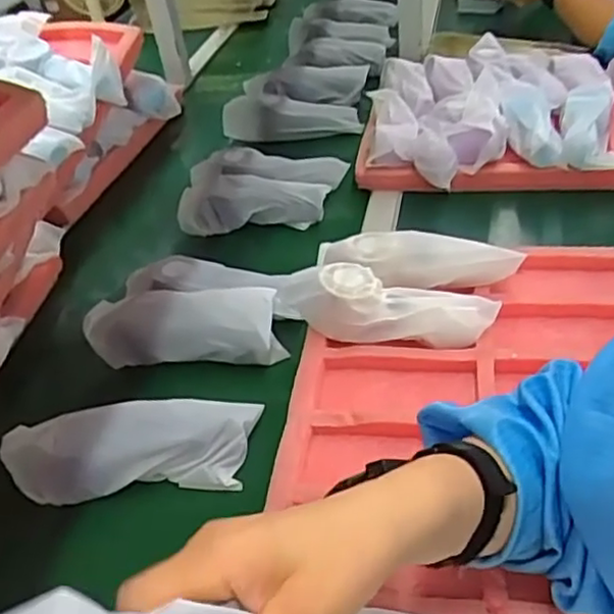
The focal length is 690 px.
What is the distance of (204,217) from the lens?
899 millimetres

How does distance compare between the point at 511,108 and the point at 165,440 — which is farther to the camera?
the point at 511,108

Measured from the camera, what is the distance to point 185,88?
1384mm

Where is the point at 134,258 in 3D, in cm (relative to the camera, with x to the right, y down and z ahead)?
(-26.5, -7.3, 108.4)

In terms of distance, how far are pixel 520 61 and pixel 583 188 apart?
11.54 inches

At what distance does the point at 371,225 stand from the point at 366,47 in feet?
1.66

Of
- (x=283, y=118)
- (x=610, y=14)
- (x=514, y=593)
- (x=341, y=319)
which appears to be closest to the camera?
(x=514, y=593)

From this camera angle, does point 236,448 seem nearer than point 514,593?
No

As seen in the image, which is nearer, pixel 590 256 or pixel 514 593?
pixel 514 593

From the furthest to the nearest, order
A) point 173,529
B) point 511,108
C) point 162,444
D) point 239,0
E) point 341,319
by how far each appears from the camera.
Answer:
point 239,0 → point 511,108 → point 173,529 → point 341,319 → point 162,444

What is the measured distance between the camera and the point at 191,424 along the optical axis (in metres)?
0.57

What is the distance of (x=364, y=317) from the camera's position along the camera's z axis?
2.056ft

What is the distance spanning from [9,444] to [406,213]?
23.36 inches

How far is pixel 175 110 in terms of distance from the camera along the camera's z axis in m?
1.17

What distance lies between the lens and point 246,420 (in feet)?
1.93

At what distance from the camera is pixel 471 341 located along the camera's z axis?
0.63m

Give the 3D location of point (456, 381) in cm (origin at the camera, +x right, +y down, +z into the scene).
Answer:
(13.6, 6.8, 61.6)

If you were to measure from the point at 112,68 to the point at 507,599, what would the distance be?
872mm

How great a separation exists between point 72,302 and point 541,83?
2.383 feet

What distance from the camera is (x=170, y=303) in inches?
27.14

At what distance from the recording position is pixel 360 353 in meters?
0.64

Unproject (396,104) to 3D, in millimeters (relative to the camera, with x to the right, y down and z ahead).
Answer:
(123, -275, 959)

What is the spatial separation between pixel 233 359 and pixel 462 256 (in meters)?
0.25
